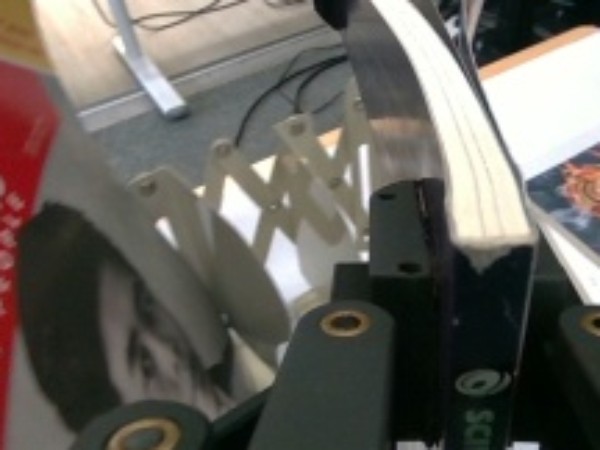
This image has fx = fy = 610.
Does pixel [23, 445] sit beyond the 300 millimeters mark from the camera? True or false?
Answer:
false
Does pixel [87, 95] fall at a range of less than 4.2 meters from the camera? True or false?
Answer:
true
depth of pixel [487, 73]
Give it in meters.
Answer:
0.669 meters
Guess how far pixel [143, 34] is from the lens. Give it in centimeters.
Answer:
220.5 centimeters
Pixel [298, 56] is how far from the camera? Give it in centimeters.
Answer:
201.3 centimeters
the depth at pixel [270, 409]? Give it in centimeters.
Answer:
6.1 centimeters
